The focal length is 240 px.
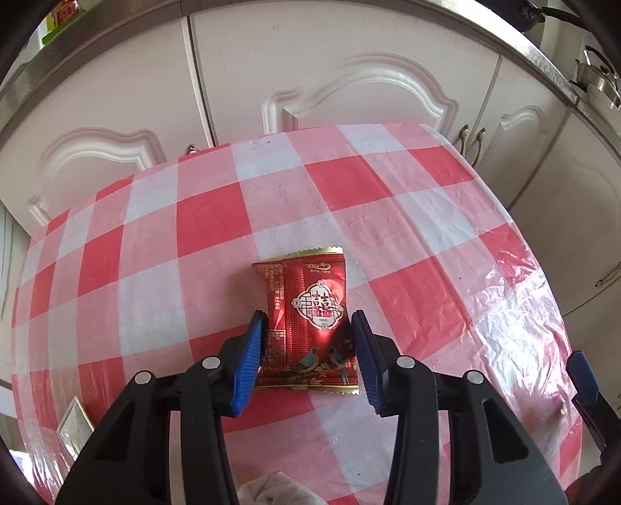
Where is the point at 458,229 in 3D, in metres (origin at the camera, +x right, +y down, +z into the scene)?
(0.117, -0.022, 0.165)

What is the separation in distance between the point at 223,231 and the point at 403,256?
124mm

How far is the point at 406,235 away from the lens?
0.16m

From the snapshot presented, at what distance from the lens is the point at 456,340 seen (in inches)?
4.82

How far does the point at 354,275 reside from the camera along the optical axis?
14.3 centimetres

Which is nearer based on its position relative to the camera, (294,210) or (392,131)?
(294,210)

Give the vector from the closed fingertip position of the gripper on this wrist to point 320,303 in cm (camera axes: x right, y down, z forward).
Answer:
(0.4, -1.3, -1.7)

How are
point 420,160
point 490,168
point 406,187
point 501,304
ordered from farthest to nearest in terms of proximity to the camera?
point 490,168, point 420,160, point 406,187, point 501,304

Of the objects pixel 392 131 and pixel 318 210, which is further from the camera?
pixel 392 131

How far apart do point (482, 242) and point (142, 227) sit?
27.9 cm

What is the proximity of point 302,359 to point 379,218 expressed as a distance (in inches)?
4.39

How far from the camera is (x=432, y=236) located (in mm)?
160

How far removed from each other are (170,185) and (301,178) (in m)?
0.12

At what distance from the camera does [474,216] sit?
17.4cm

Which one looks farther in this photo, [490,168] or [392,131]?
[490,168]

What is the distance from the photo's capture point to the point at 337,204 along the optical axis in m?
0.17

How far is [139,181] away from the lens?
7.40 inches

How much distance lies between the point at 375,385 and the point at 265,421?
2.66 inches

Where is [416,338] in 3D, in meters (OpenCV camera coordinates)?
(0.061, 0.047, 0.124)

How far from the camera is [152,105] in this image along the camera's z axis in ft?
0.55

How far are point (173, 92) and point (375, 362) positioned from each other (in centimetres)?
27.5

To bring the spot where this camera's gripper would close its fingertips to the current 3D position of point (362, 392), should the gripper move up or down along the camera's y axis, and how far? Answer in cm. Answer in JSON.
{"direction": "down", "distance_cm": 3.6}

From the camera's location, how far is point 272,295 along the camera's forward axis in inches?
4.52

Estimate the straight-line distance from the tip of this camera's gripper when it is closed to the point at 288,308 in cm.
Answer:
2.5

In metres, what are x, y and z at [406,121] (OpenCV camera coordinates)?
(0.131, -0.187, 0.275)

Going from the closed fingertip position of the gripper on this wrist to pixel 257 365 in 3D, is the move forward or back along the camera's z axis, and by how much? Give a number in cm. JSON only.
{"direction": "back", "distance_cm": 4.0}

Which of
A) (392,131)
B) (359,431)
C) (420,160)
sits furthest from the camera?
(392,131)
